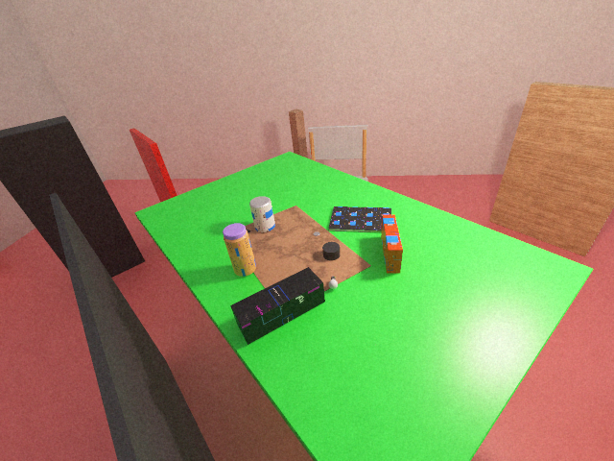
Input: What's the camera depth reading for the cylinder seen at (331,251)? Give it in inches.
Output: 36
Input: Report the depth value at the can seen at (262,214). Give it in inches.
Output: 41
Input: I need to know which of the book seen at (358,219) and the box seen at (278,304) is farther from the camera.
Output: book
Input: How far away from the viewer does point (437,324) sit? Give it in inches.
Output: 28
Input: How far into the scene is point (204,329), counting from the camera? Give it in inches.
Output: 74
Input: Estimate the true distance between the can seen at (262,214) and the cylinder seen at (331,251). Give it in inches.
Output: 11
